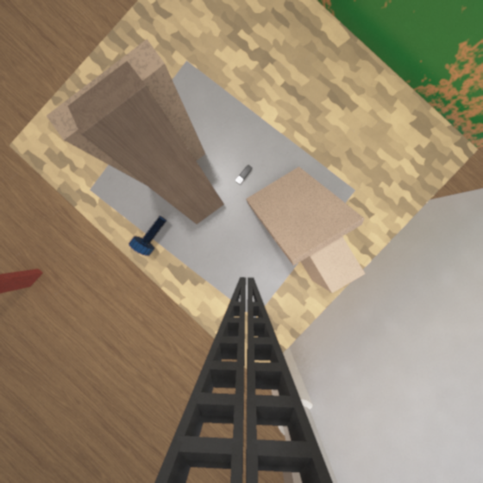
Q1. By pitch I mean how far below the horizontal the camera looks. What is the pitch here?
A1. 89 degrees

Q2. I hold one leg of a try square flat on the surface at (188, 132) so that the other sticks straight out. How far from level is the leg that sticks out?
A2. 0 degrees

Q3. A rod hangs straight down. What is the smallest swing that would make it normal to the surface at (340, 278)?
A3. 0 degrees

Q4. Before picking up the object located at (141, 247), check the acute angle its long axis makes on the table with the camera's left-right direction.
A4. 52 degrees

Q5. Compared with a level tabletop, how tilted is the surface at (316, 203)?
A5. 36 degrees

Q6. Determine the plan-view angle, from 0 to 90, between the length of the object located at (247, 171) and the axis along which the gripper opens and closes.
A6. 52 degrees

